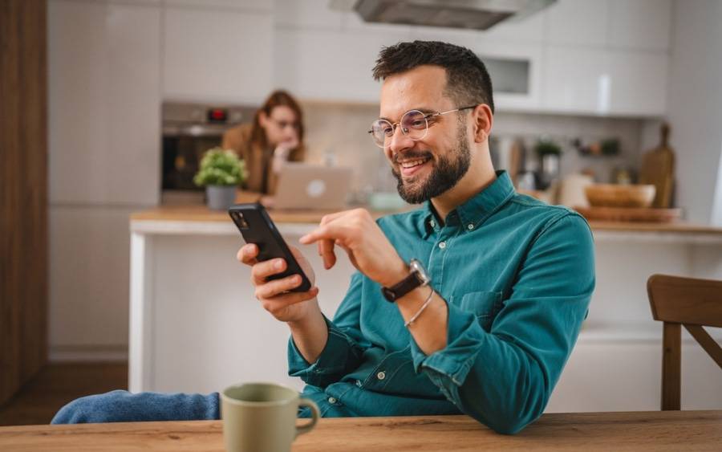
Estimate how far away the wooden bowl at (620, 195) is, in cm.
295.9
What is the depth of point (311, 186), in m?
3.05
